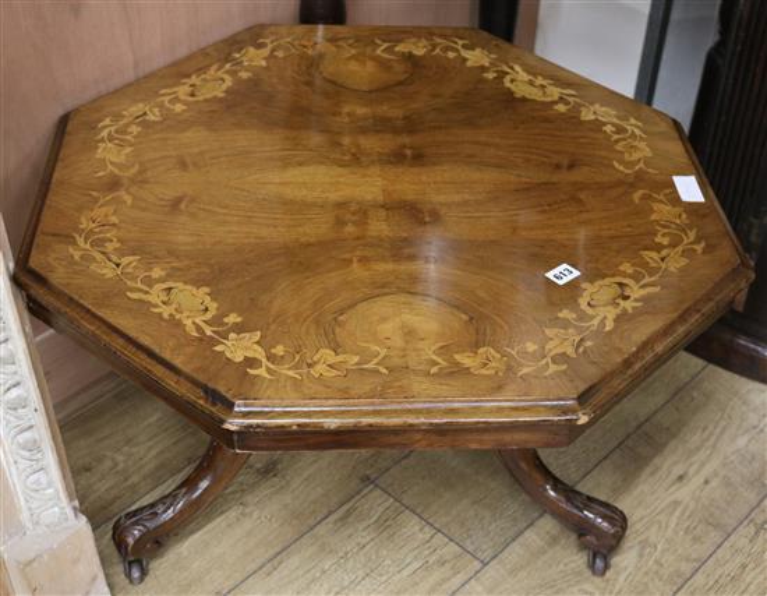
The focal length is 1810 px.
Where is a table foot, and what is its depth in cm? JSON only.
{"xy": [173, 510], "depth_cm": 270.4}
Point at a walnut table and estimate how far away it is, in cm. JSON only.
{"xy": [374, 256], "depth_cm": 246.2}
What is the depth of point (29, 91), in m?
2.692
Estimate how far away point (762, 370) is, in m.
3.094
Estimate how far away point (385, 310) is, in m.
2.376
